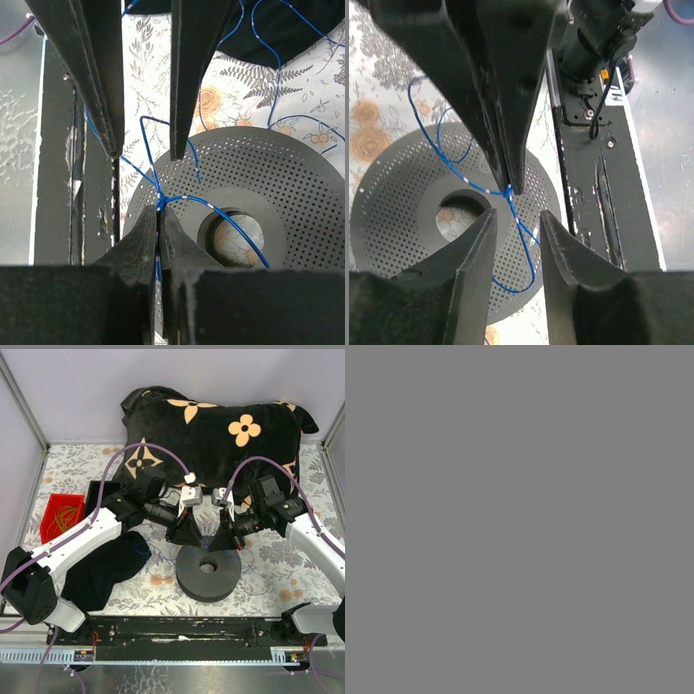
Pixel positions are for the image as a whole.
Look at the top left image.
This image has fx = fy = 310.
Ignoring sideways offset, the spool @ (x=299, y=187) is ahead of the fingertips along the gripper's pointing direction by 7 cm.
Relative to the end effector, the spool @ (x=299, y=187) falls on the right.
